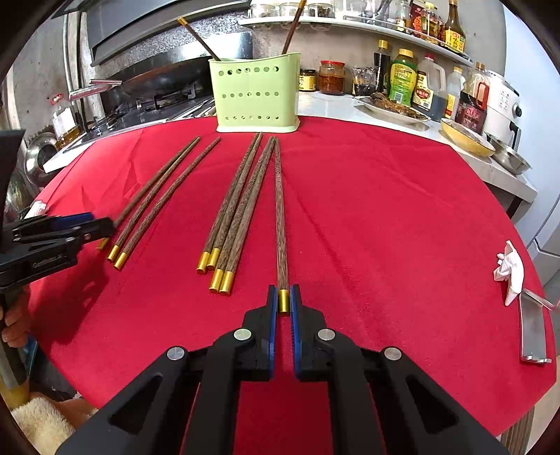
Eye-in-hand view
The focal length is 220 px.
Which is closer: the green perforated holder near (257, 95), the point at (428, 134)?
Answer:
green perforated holder near (257, 95)
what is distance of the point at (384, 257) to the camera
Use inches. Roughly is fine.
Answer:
6
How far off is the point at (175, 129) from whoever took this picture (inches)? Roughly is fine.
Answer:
15
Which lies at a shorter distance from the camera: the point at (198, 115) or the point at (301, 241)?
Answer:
point at (301, 241)
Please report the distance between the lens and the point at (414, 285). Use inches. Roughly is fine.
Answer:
5
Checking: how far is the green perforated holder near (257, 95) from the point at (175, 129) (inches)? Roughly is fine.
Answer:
8
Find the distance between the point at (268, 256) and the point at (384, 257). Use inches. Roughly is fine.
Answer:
4
